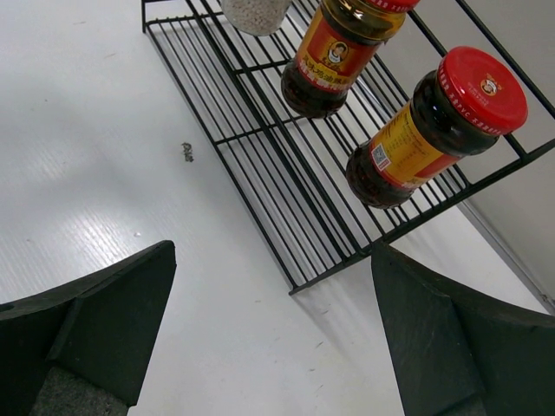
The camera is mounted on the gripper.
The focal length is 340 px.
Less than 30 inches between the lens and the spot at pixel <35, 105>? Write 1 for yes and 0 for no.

1

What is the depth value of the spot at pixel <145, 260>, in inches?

~4.7 inches

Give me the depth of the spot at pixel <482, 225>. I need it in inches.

~22.1 inches

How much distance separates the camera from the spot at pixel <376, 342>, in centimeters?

~41.4 centimeters

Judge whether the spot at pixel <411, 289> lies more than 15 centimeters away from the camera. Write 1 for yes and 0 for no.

0

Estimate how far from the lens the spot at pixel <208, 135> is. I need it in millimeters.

~449 millimeters

